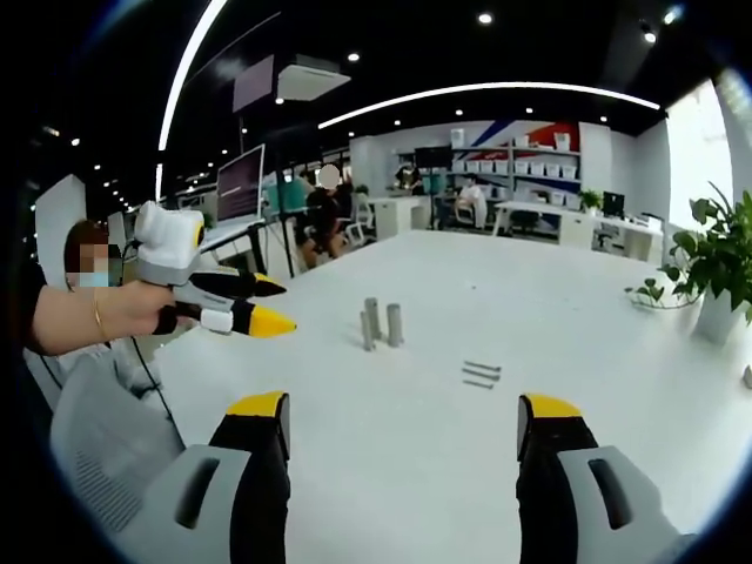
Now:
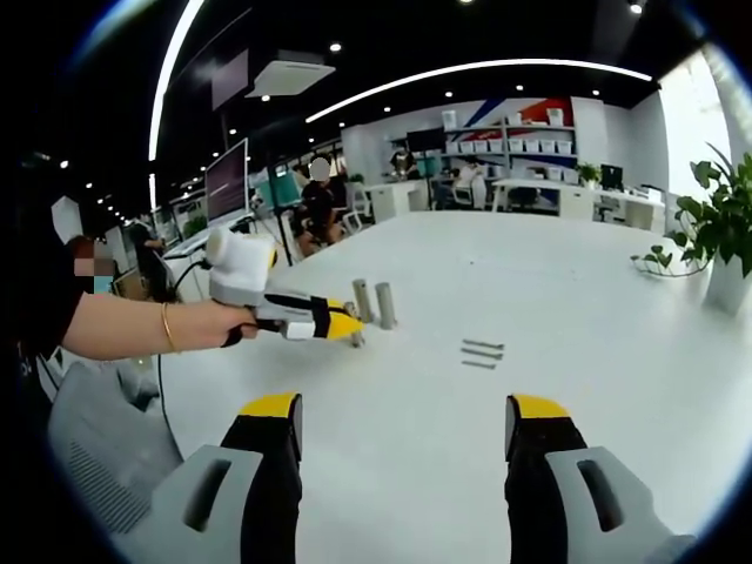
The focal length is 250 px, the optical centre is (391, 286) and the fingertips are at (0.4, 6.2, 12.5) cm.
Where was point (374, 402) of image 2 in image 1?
[380, 413]
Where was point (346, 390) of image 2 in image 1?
[353, 401]
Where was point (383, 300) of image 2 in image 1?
[392, 319]
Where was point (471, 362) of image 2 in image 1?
[471, 382]
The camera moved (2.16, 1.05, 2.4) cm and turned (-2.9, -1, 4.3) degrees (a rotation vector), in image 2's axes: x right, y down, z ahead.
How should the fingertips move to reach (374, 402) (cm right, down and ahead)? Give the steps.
In image 1: (380, 413)
Lens distortion: too large to triangulate
Estimated depth: about 23.3 cm
Right of the camera: about -1.8 cm
Down from the camera: about 11.7 cm
From the fingertips = (right, down, depth) - fingertips = (-1.8, 11.7, 23.3) - (0.4, 6.2, 12.5) = (-2.2, 5.5, 10.8) cm
Between the fingers? no
